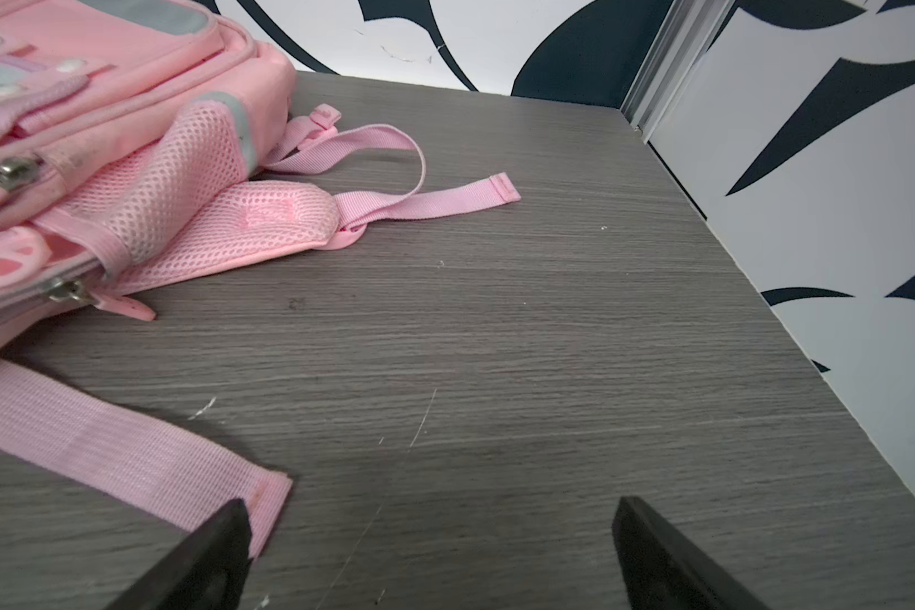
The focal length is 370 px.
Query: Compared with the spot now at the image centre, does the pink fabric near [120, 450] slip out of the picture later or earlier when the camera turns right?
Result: Earlier.
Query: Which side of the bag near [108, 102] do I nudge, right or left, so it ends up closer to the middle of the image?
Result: Left.
